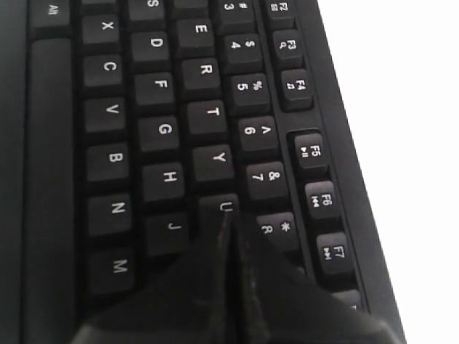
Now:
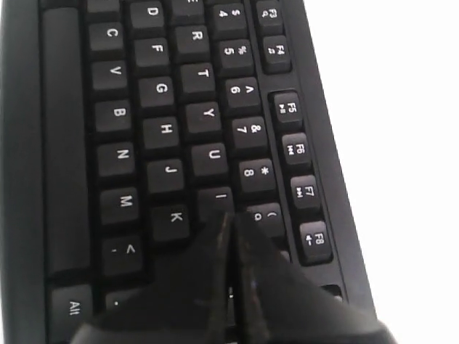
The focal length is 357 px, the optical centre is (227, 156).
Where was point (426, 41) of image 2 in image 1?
[458, 73]
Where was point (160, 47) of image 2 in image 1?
[164, 83]
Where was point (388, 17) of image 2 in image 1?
[416, 48]
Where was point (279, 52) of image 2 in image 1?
[300, 87]
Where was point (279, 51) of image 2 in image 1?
[300, 87]
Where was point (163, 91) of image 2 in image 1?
[166, 132]
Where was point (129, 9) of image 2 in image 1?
[130, 40]
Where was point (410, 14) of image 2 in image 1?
[439, 45]
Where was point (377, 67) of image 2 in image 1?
[406, 102]
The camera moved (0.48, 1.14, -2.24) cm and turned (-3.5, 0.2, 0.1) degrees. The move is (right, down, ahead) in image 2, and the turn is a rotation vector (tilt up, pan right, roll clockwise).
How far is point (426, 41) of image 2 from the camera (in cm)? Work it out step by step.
Match in image 1: (458, 73)
Lens distortion: small
Corrected for the turn = (458, 73) rotated by (3.5, -0.2, -0.1) degrees = (460, 49)
Shift in x = 460 − 426 = 34 px
Pixels from centre = 460 − 227 = 233 px
Depth = (focal length × move right − pixels from centre × move ahead) ÷ shift = (357 × 0.48 − 233 × (-2.24)) ÷ 34 = (171.36 − (-521.92)) ÷ 34 = 693.28 ÷ 34 = 20.4 cm
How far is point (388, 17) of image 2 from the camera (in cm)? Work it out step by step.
Match in image 1: (416, 48)
Lens distortion: small
Corrected for the turn = (416, 48) rotated by (3.5, -0.2, -0.1) degrees = (418, 24)
Shift in x = 418 − 388 = 30 px
Pixels from centre = 418 − 227 = 191 px
Depth = (focal length × move right − pixels from centre × move ahead) ÷ shift = (357 × 0.48 − 191 × (-2.24)) ÷ 30 = (171.36 − (-427.84)) ÷ 30 = 599.2 ÷ 30 = 20.0 cm
